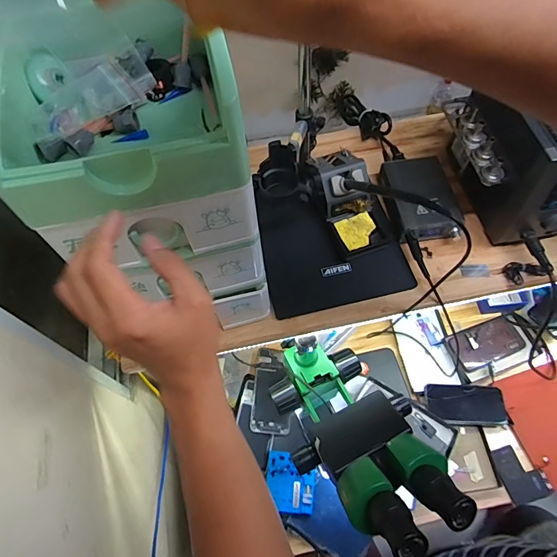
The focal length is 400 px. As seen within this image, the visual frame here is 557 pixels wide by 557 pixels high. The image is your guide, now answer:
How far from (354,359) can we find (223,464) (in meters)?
0.348

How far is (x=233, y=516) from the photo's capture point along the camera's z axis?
31.3 centimetres

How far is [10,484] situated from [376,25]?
16.97 inches

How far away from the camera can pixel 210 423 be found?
1.024ft

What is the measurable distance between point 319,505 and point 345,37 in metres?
0.676

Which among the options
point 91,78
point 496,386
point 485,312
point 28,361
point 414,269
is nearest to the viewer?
point 91,78

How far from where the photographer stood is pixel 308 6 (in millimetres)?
155

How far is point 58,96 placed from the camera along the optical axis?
0.347 meters

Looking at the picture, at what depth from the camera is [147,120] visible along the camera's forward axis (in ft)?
1.163

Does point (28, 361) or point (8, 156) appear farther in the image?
point (28, 361)

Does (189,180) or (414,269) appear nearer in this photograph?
(189,180)

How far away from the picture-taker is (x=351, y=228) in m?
0.573

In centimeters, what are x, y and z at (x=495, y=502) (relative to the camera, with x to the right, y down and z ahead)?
(35.6, 36.8, 66.2)

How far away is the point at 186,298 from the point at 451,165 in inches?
21.14

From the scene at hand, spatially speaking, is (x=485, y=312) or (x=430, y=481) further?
(x=485, y=312)

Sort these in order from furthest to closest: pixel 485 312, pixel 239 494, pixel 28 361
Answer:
pixel 485 312 → pixel 28 361 → pixel 239 494

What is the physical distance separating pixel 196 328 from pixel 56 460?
263mm

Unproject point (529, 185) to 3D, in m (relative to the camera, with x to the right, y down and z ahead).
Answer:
(0.323, -0.120, 0.520)

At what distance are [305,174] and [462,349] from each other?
457 mm

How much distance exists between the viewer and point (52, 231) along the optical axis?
325 mm

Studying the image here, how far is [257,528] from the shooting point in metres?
0.323

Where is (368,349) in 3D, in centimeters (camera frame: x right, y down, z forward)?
(17.7, 13.9, 79.6)

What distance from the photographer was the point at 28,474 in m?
0.375
